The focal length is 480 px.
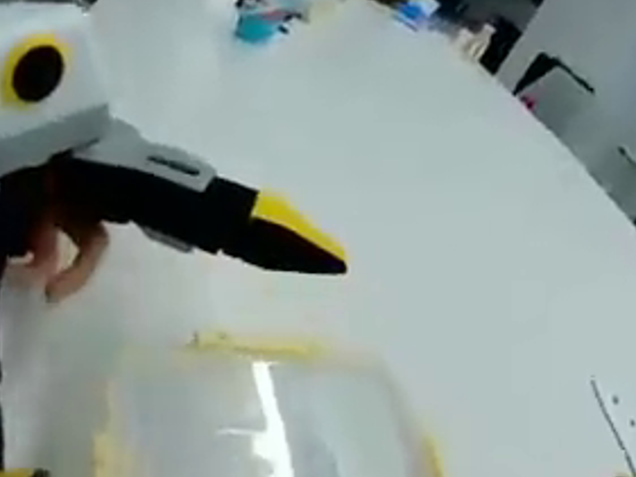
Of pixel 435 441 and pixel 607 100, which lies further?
pixel 607 100

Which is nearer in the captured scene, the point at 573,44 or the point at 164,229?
the point at 164,229

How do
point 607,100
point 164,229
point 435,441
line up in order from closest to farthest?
point 164,229 < point 435,441 < point 607,100

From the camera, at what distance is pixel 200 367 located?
0.27 m

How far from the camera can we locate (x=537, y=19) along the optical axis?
121.56 inches

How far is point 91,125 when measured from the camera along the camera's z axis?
18.2 cm

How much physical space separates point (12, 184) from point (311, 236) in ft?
0.42

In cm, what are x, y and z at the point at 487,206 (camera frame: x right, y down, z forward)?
(22.9, -4.5, 61.7)

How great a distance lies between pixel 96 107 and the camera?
0.572ft

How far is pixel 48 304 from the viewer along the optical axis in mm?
248

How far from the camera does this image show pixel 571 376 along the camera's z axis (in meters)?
0.41

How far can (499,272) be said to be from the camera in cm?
49.4

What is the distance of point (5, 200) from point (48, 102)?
0.04 m

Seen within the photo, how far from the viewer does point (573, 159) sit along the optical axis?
1168mm

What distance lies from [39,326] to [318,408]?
0.568 feet

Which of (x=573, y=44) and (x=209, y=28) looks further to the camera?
(x=573, y=44)

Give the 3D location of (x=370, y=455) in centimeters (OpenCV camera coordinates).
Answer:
(3.1, 13.0, 26.4)

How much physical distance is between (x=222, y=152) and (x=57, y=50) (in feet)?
0.98

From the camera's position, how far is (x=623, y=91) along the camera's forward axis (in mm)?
2439

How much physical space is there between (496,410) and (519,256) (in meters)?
0.27

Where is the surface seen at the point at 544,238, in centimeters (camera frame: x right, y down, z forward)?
(32.3, -0.4, 62.7)

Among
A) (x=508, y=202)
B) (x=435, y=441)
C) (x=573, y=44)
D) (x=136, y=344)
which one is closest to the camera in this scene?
(x=136, y=344)

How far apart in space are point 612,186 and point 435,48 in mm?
1844
